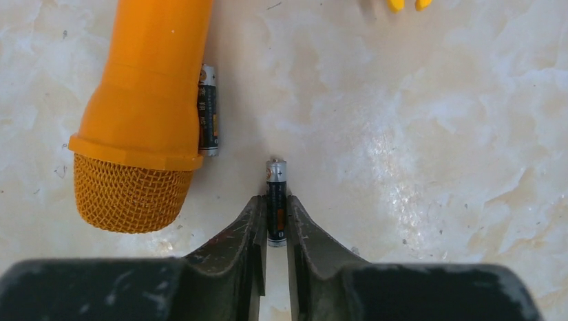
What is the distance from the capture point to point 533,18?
0.138 m

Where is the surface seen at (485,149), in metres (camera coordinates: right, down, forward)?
(0.100, -0.005, 0.146)

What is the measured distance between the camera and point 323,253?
7.9cm

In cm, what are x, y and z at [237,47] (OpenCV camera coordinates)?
(-2.2, -5.4, 14.3)

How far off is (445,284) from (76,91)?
0.174 metres

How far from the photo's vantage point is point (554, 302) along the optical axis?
0.155 metres

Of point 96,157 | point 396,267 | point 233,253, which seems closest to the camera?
point 396,267

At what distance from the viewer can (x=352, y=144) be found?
14.7 cm

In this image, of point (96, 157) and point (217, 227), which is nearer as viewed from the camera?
point (96, 157)

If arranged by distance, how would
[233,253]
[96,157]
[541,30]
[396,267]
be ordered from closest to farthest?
[396,267]
[233,253]
[96,157]
[541,30]

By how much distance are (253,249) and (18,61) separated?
154mm

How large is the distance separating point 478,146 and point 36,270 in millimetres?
169

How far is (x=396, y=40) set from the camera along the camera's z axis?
5.54 inches

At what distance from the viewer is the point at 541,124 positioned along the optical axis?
0.144 meters

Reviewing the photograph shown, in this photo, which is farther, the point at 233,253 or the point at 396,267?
the point at 233,253

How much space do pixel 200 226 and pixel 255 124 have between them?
2.38 inches

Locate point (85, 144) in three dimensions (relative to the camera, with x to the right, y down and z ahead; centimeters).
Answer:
(-7.0, -0.6, 10.3)

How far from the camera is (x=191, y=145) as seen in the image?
121 millimetres

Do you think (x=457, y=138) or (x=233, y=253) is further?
(x=457, y=138)

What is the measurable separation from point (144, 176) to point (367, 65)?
0.110 m

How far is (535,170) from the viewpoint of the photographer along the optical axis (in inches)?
5.78

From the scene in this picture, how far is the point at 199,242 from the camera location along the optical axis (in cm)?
15.5

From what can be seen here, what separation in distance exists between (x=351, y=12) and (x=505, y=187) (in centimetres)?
11.6
